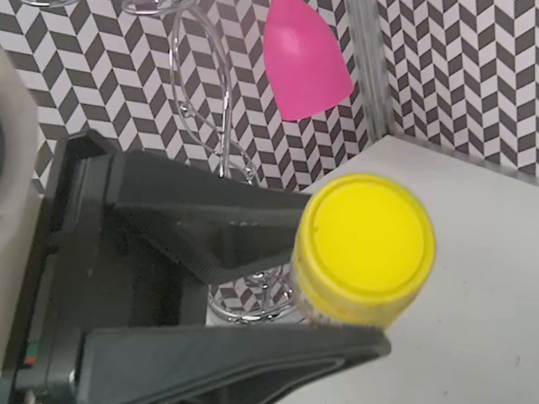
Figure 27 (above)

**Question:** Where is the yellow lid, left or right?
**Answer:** right

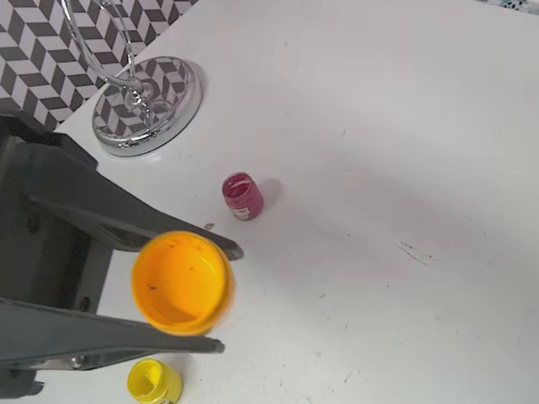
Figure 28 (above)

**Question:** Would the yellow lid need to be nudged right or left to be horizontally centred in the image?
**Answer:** right

